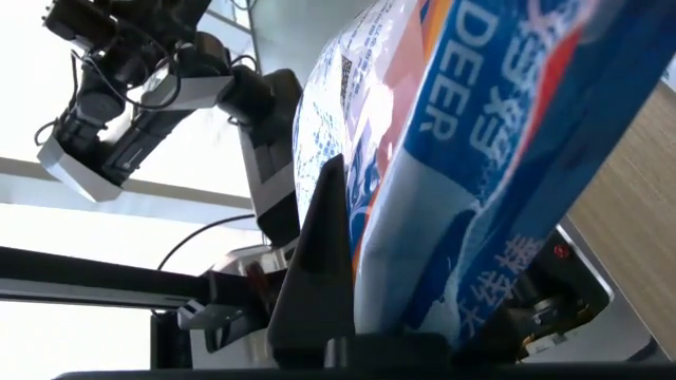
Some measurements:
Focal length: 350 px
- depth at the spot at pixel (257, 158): 545mm.
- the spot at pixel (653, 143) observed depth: 288mm.
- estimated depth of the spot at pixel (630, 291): 282mm.
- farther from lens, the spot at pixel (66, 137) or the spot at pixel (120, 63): The spot at pixel (66, 137).
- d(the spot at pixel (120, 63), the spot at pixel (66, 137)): 175mm.
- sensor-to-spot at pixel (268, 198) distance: 506mm.
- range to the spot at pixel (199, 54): 462mm.
